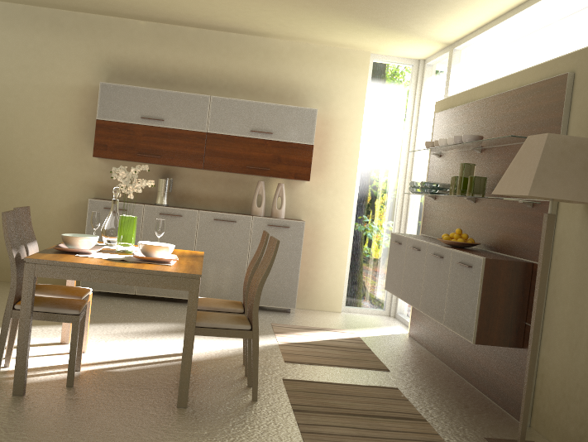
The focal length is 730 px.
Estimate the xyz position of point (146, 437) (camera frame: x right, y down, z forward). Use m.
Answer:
(-0.75, 1.10, 3.74)

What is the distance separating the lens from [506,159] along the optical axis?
542 cm

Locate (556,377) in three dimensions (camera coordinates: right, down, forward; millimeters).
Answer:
(1582, 946, 4416)

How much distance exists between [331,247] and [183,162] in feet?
6.35

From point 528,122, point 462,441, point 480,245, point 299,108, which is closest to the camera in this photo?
point 462,441

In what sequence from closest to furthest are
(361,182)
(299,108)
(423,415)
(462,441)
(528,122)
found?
(462,441)
(423,415)
(528,122)
(299,108)
(361,182)

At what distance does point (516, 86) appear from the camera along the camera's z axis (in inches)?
216

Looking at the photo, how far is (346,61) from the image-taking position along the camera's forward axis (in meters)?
8.29

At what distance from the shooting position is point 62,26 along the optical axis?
7925mm

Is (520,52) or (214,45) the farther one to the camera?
(214,45)

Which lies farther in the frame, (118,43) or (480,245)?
(118,43)

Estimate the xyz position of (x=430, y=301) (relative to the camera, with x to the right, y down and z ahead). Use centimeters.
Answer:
(107, 63, 574)

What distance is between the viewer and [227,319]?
462 centimetres

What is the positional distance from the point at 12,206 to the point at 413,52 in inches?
185

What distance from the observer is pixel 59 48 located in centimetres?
793

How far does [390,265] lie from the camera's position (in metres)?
7.08

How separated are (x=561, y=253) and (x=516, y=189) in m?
0.81

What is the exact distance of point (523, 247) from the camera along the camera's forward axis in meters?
4.97

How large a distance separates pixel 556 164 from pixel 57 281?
19.3 feet

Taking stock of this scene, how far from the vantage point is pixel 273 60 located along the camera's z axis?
26.9ft

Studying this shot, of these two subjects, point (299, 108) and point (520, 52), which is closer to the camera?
point (520, 52)

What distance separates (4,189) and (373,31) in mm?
4264

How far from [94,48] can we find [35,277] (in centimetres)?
444
